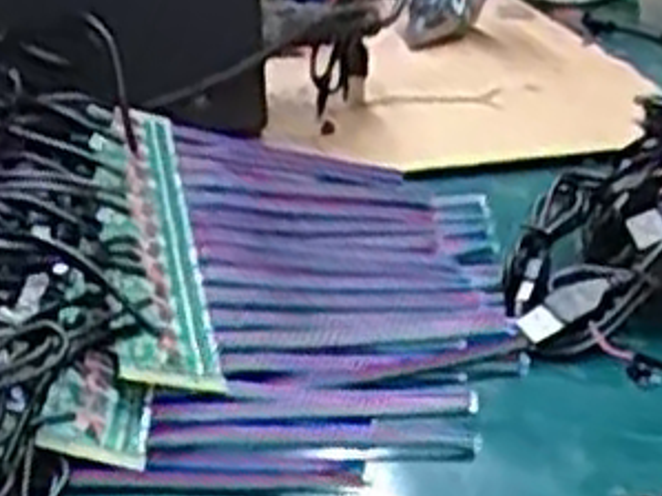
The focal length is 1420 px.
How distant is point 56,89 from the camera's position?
0.523m

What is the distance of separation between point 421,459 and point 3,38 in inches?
8.91

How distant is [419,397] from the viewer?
43.7 cm

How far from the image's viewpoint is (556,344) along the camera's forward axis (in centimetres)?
46.7

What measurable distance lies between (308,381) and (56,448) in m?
0.086

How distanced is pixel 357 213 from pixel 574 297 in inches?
4.37

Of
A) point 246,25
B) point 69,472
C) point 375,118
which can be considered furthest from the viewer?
point 375,118

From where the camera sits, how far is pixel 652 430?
43.0 centimetres

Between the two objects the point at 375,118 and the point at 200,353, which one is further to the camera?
the point at 375,118

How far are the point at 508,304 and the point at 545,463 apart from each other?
8.8 cm

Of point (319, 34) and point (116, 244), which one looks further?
point (319, 34)

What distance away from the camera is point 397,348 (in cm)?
46.6

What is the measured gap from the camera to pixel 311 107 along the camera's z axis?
0.711m

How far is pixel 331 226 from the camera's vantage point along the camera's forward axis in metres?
0.540

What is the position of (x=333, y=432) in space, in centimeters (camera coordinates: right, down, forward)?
(0.1, 5.5, 42.2)

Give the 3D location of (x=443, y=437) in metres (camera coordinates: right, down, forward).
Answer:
(0.033, 0.056, 0.422)

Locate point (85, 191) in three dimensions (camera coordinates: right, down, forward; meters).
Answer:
(-0.085, -0.020, 0.491)

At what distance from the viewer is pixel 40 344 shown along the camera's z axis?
40.3cm

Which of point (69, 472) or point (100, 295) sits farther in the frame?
point (100, 295)

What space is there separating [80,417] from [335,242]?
0.148 meters

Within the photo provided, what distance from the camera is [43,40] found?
0.518 metres

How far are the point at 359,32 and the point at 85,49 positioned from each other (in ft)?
0.644

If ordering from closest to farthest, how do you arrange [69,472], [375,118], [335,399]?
[69,472]
[335,399]
[375,118]
